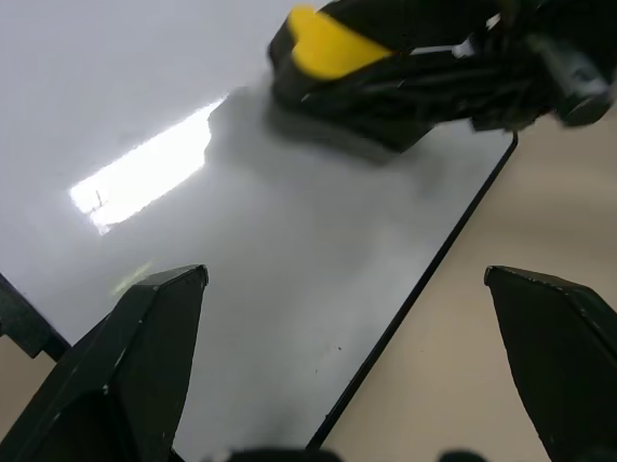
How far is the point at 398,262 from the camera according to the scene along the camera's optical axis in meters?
0.212

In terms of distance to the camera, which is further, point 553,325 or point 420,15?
point 420,15

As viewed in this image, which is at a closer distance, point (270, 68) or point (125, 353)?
point (125, 353)

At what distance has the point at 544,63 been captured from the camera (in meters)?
0.140

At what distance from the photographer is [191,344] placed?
9.3 centimetres

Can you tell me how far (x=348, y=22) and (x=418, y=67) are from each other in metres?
0.030

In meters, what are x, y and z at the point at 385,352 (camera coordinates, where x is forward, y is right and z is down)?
(0.188, 0.034, 0.054)

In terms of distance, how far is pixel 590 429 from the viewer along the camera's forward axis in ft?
0.218

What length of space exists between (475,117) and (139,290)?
137mm

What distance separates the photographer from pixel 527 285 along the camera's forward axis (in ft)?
0.283

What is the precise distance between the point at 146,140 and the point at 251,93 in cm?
5.3

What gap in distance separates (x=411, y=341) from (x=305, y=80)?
12.0cm

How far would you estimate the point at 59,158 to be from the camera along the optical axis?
14.4 cm

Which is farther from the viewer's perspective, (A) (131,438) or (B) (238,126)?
(B) (238,126)

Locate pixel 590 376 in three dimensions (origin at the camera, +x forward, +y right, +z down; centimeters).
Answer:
(6.7, 4.5, 2.3)

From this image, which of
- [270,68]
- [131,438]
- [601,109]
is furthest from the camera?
[270,68]

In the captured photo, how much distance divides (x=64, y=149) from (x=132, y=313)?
10.2 centimetres

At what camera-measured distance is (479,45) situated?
0.511 ft

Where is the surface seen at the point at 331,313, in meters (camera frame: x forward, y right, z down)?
(0.185, 0.010, 0.036)

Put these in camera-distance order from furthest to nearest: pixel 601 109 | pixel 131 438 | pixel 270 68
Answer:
pixel 270 68
pixel 601 109
pixel 131 438

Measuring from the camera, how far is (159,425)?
0.072m

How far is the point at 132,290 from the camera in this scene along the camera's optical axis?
0.254ft
